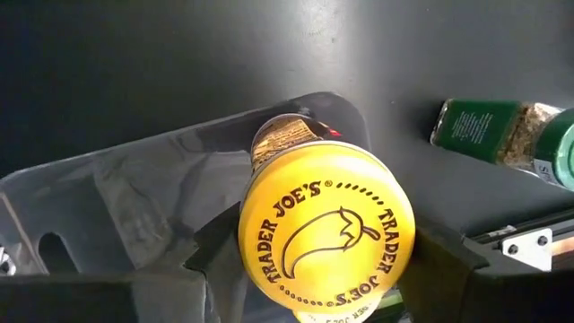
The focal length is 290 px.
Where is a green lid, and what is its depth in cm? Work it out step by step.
Pixel: (554, 144)
Edges: (553, 118), (553, 183)
Size in pixels = 183 - 118 = 65 px
True size: about 3.5 cm
Distance = focal length * true size / size in pixels = 290 * 3.5 / 65 = 15.6 cm
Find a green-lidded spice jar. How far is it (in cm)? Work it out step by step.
Pixel: (513, 134)
Edges: (501, 164), (521, 102)
Size in pixels = sqrt((521 - 501)^2 + (164 - 102)^2) = 65 px
True size: about 4.0 cm
Distance = focal length * true size / size in pixels = 290 * 4.0 / 65 = 17.8 cm
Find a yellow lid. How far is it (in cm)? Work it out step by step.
Pixel: (327, 220)
Edges: (239, 227), (413, 227)
Size in pixels = 413 - 239 = 174 px
True size: about 4.7 cm
Distance = focal length * true size / size in pixels = 290 * 4.7 / 174 = 7.8 cm
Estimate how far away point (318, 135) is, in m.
0.102
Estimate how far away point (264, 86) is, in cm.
22.1
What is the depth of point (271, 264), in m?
0.078
